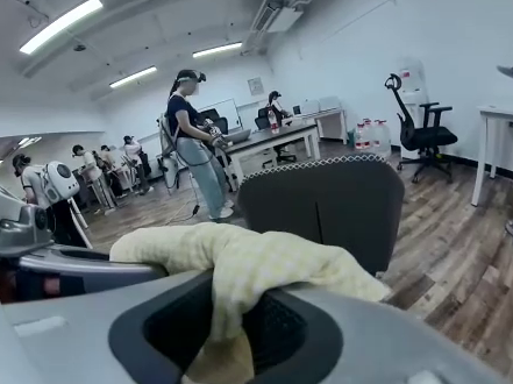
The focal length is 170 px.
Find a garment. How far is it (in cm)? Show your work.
Position in the image: (207, 172)
Opposite edges: (188, 137), (223, 205)
Apparent span = sqrt((223 - 188)^2 + (205 - 137)^2) = 76 px
Real span ≈ 77.0 cm
Depth = focal length * real span / apparent span = 170 * 77.0 / 76 = 172.2 cm
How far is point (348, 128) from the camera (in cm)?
286.9
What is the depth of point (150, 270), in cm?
11.0
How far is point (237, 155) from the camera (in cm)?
131.4
